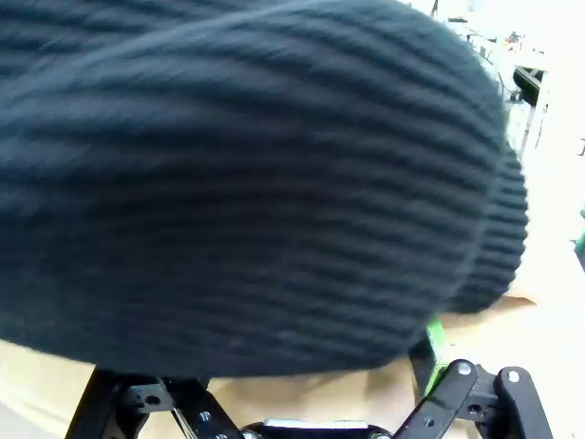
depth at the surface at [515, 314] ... 25.2 cm
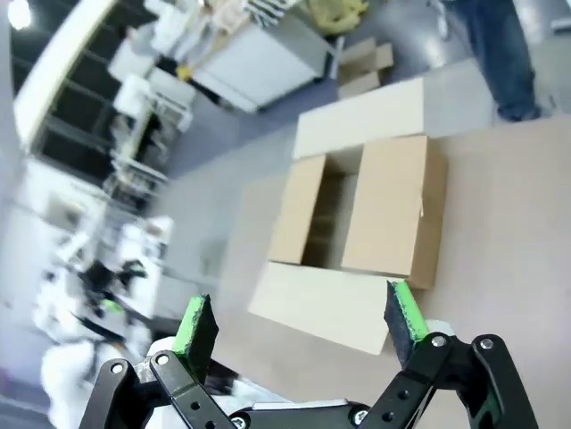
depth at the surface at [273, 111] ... 290.7 cm
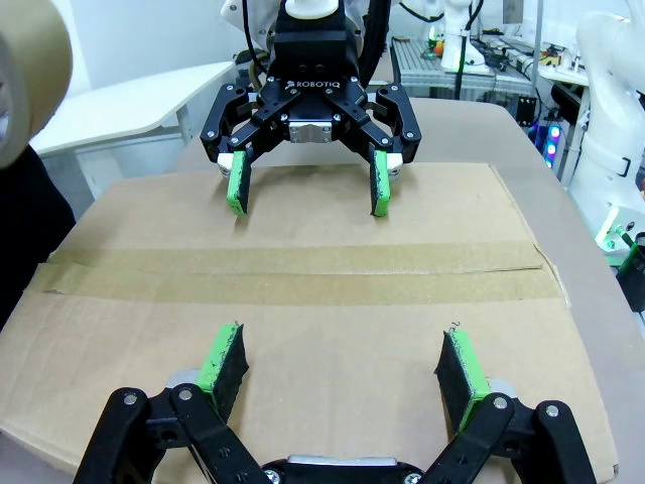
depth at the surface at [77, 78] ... 135.2 cm
